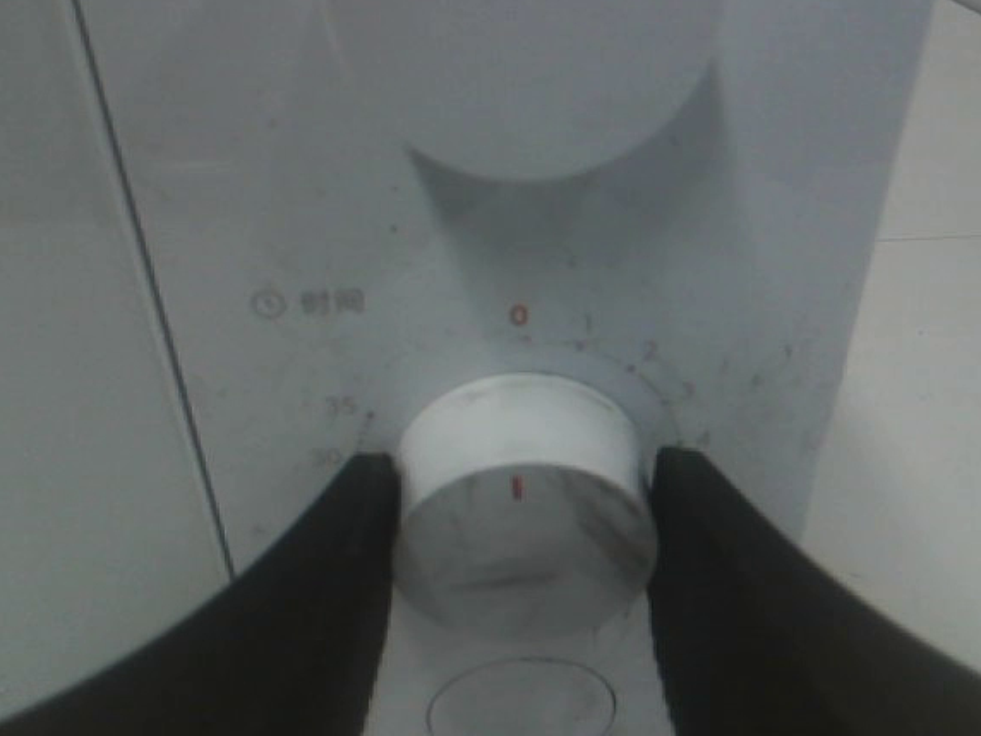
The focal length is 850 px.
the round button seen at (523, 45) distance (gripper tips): 6.8 centimetres
